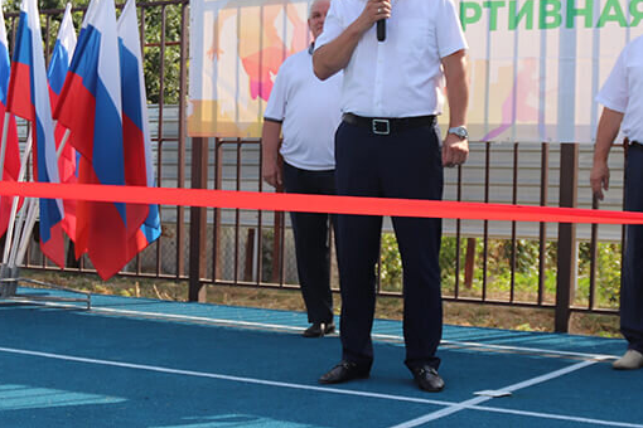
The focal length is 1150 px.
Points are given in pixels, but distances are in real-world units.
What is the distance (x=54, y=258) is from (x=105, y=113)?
3.47 feet

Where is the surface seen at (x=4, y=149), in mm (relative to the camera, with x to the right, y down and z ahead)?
(-2088, -426, 7623)

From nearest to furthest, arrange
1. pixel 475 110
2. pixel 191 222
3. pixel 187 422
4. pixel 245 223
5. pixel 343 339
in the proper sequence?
pixel 187 422, pixel 343 339, pixel 475 110, pixel 191 222, pixel 245 223

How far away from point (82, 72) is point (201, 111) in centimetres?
80

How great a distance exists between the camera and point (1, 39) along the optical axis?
26.0 ft

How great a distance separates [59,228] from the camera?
7.53m

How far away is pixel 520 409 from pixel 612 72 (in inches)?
78.9

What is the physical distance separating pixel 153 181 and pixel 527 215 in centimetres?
584

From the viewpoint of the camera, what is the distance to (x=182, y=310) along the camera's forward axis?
7.77 meters

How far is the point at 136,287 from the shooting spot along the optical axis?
345 inches

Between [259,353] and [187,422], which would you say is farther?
[259,353]

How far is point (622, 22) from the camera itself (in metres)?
6.30

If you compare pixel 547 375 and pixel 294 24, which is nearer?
pixel 547 375

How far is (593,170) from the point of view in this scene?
5661 millimetres

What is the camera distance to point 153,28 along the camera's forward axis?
11.6 m

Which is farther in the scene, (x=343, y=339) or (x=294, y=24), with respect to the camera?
(x=294, y=24)

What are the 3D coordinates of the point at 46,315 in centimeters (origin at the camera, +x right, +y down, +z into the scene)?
(-174, 64, 728)

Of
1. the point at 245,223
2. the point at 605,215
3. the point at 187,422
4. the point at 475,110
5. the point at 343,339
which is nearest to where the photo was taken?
the point at 605,215

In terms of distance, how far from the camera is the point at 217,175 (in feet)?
26.3

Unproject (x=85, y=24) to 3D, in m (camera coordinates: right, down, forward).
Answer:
(-1.51, -1.21, 7.41)

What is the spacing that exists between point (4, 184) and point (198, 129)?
3.92 m

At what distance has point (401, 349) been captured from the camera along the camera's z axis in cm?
611

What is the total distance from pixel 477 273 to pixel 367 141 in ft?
30.7
